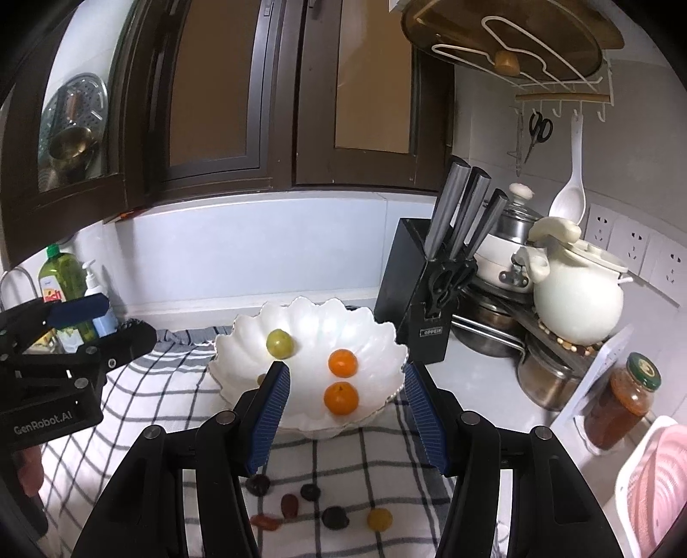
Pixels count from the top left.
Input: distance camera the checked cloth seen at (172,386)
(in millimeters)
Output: The depth is 345mm.
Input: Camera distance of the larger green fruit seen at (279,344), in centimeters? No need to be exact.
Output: The depth is 41cm.
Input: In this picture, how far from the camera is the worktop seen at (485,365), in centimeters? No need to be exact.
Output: The depth is 43cm.
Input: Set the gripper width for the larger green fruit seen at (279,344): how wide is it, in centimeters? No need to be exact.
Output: Somewhere near 5cm.
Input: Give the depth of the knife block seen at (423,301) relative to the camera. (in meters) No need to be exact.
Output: I'd estimate 0.39m.
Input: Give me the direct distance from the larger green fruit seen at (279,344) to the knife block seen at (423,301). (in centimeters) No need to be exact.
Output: It comes to 23cm.
